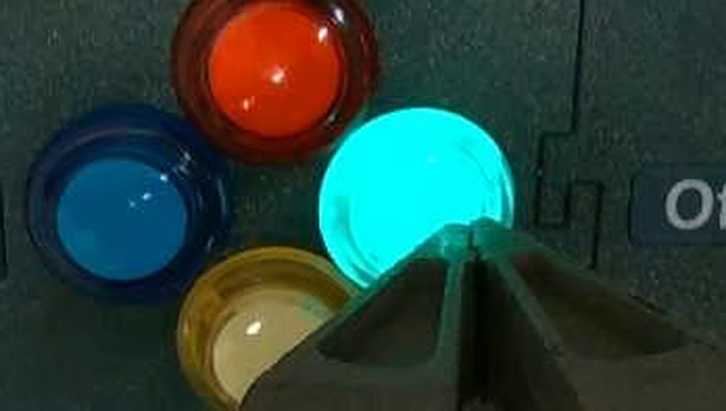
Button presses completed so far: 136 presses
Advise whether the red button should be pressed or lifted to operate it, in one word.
Pressed

Report the depth value at pixel (566,9). [cm] Roughly is fine.
14

What's the z-distance of the green button @ (412,190) from the camera in cm? Roughly is fine.
15

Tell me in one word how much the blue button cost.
Unknown

Distance, the green button @ (412,190) to pixel (138,261) in cm? Roughly is fine.
4

Pixel (576,330) or pixel (518,205): which one is farther away from the camera?
pixel (518,205)

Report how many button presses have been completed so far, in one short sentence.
136 presses have been completed so far.

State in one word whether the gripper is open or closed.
Closed

